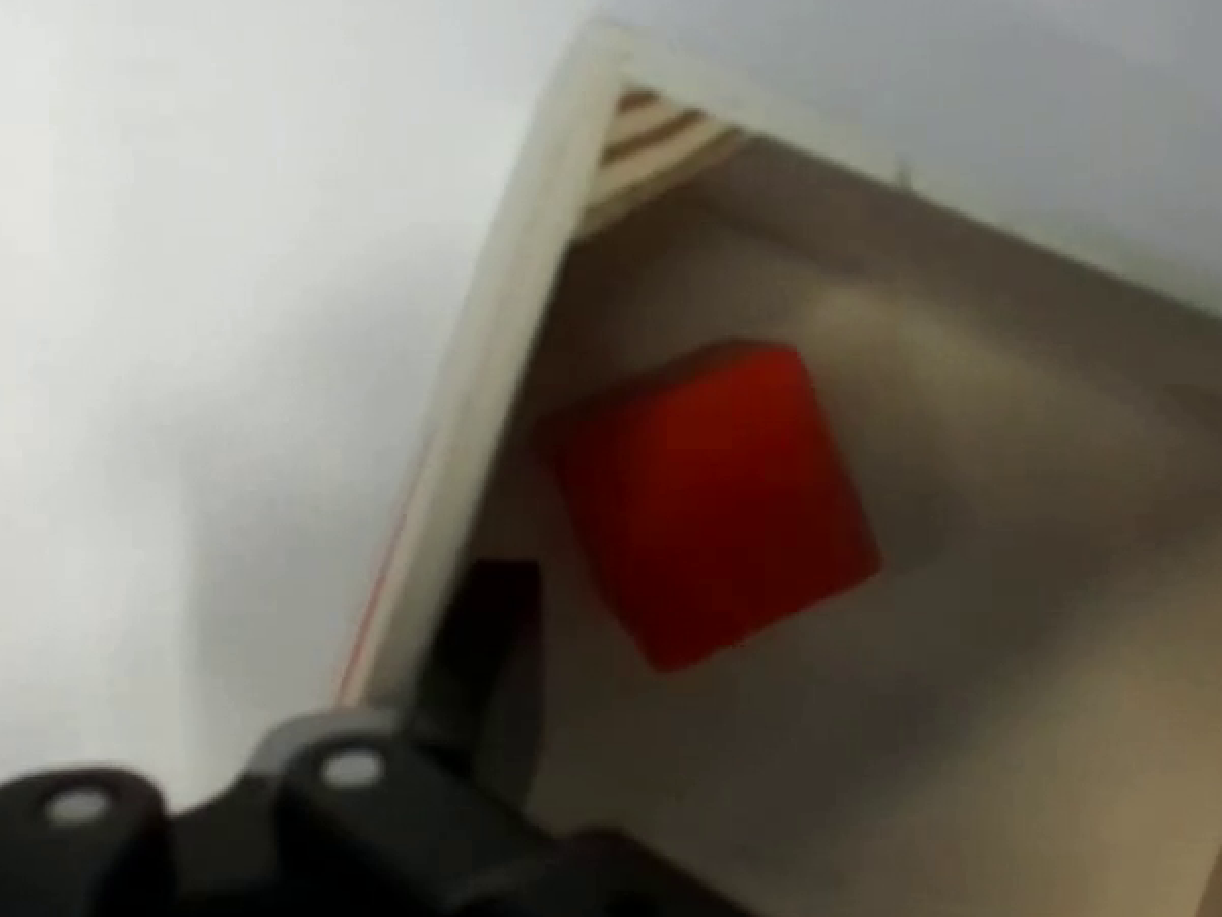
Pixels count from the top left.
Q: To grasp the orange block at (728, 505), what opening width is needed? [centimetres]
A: The orange block at (728, 505): about 3 cm.
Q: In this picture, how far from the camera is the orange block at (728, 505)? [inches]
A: 7 in.
